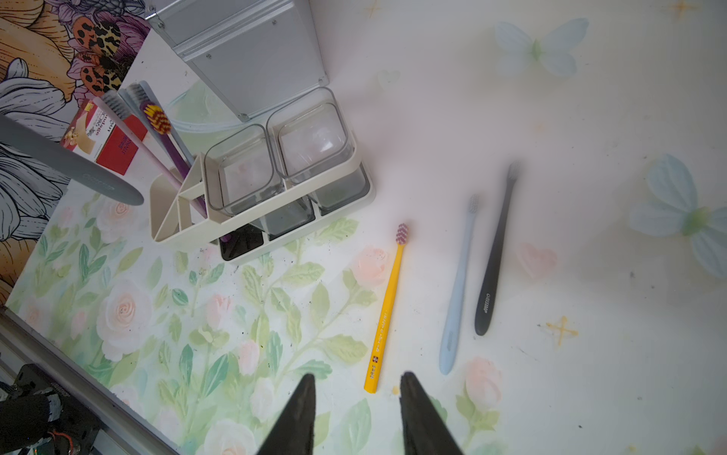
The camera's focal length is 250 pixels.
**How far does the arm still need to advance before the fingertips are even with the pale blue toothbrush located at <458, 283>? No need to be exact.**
The approach depth from the fingertips to the pale blue toothbrush located at <458, 283> is about 17 cm.

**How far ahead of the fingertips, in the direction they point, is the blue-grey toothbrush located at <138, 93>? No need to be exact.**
Counting only the direction the gripper points, the blue-grey toothbrush located at <138, 93> is ahead of the jaw tips by 18 cm.

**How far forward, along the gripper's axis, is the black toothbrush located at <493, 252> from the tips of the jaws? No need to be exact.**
The black toothbrush located at <493, 252> lies ahead of the gripper tips, along the gripper axis, by 18 cm.

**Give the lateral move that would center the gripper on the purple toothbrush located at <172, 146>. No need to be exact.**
In the left-right direction, the purple toothbrush located at <172, 146> is displaced from the claw by 18 cm to the left.

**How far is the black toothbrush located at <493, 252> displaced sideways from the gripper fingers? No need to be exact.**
Compared with the fingertips, the black toothbrush located at <493, 252> sits off to the side by 15 cm to the right.

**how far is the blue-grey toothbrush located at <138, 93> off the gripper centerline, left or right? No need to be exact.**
The left/right displacement of the blue-grey toothbrush located at <138, 93> relative to the tool tip is 19 cm to the left.

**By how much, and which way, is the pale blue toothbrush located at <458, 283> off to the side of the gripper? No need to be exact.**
Lining my fingers up with the pale blue toothbrush located at <458, 283> takes a sideways move of 11 cm to the right.

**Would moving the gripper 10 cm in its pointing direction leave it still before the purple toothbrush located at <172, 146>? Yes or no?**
yes

